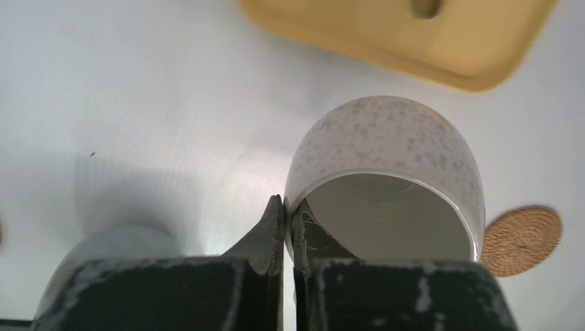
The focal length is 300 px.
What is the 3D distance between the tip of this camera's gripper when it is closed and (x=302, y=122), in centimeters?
10.1

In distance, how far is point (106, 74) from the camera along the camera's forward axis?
0.660ft

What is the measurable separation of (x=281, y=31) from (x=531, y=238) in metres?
0.351

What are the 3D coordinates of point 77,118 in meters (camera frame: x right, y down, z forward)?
(-0.156, -0.035, 0.212)

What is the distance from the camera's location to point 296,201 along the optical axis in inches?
4.67

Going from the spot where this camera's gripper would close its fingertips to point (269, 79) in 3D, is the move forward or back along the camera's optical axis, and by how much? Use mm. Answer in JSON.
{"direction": "forward", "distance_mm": 67}

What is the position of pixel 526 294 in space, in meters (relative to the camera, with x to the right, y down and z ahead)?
(0.304, 0.166, 0.383)

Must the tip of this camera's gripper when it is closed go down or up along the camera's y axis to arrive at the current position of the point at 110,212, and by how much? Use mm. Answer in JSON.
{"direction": "down", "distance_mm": 21}

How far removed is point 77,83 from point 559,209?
46.4 centimetres

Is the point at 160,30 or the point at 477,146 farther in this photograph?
the point at 477,146

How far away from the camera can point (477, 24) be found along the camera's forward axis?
21.4cm

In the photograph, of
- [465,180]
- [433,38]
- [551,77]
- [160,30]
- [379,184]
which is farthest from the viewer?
[551,77]

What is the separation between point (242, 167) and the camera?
247 millimetres

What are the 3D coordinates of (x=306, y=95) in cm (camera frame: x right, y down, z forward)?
(1.0, -5.4, 22.5)

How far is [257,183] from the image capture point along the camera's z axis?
0.256 metres

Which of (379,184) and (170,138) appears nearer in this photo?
(379,184)

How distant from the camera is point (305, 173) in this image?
0.389 feet

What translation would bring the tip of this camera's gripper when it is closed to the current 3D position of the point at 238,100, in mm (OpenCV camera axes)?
(-40, -67, 71)

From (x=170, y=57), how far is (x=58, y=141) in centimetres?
10.7

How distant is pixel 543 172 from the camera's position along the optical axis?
11.46 inches

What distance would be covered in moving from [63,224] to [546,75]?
0.423m

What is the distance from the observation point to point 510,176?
288 mm

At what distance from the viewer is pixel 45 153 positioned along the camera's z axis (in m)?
0.220

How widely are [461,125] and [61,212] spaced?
0.346m

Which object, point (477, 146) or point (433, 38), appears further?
point (477, 146)

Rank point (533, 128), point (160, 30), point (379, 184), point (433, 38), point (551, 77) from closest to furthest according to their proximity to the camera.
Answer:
point (379, 184) < point (160, 30) < point (433, 38) < point (551, 77) < point (533, 128)

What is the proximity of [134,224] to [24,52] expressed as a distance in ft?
0.480
